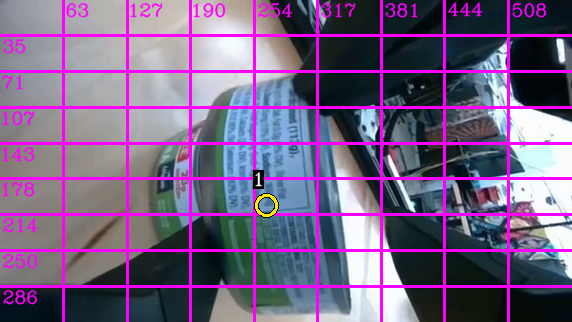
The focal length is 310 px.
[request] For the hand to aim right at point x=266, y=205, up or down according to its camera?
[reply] Up.
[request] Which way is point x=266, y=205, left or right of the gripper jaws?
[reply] Left.
